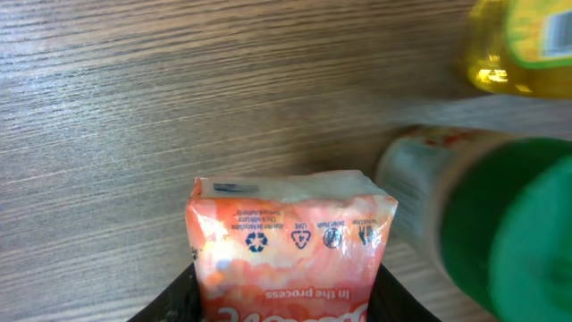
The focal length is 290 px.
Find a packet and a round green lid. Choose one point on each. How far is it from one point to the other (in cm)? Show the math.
Packet: pixel (289, 233), depth ≈ 6.4 cm
Round green lid: pixel (507, 216), depth ≈ 8.4 cm
Difference across the image ≈ 6.4 cm
Depth difference = 8.4 - 6.4 = 2.0 cm
Total distance = √(difference across the image² + depth difference²) = √(6.4² + 2.0²) = 6.7 cm
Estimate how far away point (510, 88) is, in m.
0.141
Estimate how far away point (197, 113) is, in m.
0.146
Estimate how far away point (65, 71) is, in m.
0.135
